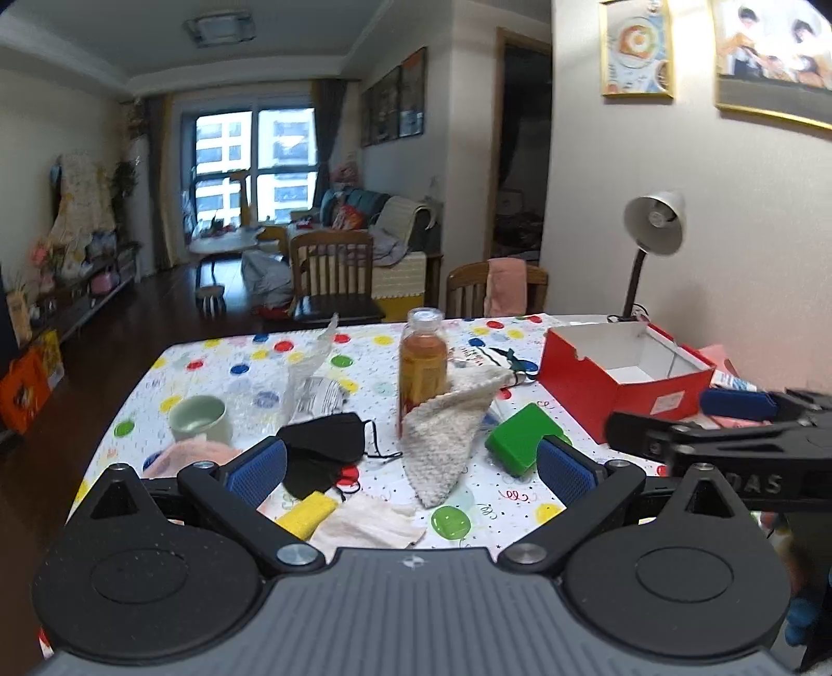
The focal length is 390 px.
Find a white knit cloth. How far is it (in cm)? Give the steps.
Location: (437, 432)
Endpoints: (414, 408), (472, 441)
Size in the image = √((472 - 414)² + (441 - 408)²) = 67 px
True size ≈ 8.4 cm
Depth = focal length × true size / size in the image = 390 × 8.4 / 67 = 48.9 cm
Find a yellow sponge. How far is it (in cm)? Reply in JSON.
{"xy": [307, 515], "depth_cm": 37.8}
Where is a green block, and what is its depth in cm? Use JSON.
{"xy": [515, 440], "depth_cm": 47.8}
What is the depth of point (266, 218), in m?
4.555
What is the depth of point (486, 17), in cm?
173.9
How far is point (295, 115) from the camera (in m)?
4.134
